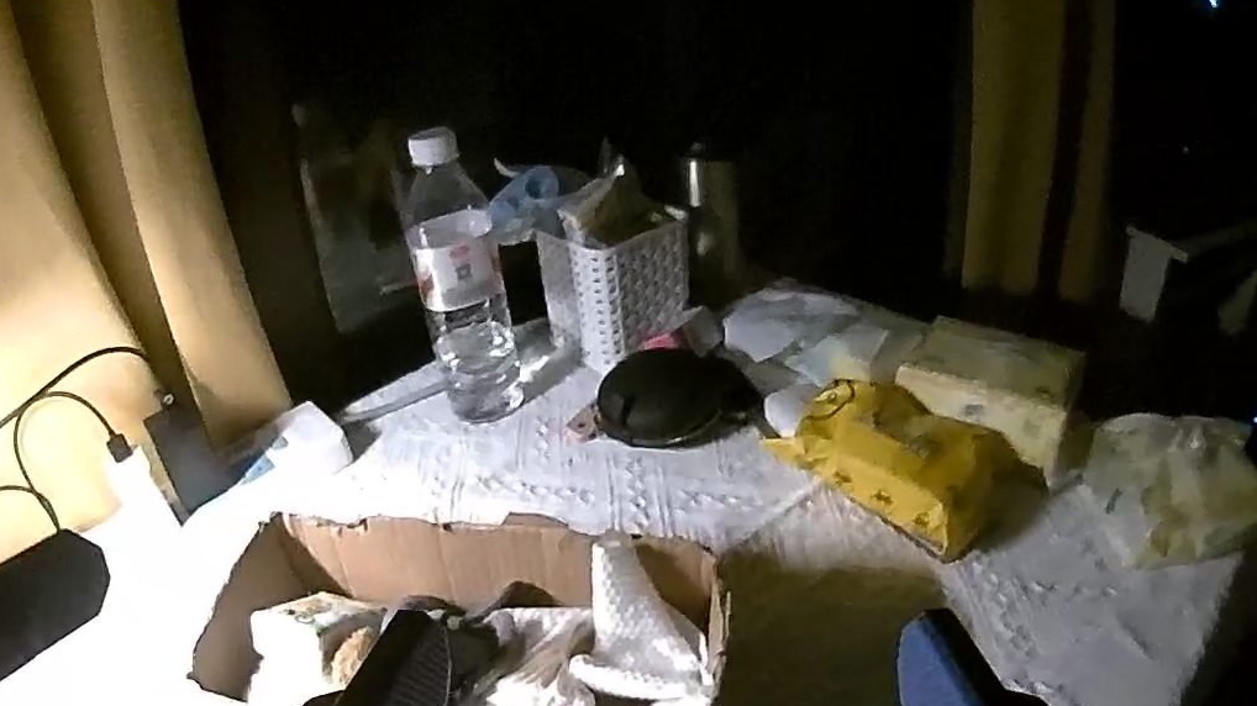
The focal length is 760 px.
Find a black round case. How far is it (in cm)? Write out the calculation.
Location: (667, 399)
Edges: (594, 402), (763, 393)
Apparent size = √((763 - 594)² + (402 - 393)²) = 169 px
True size ≈ 12.9 cm
Distance = focal length × true size / apparent size = 760 × 12.9 / 169 = 58.0 cm
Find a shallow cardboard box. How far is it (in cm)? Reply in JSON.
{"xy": [426, 553], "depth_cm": 40.1}
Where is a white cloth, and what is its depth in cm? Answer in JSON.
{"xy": [642, 639], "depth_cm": 36.7}
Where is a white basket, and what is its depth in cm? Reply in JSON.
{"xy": [624, 288], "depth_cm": 58.7}
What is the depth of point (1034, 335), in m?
0.92
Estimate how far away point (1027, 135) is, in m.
0.77
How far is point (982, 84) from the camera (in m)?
0.73
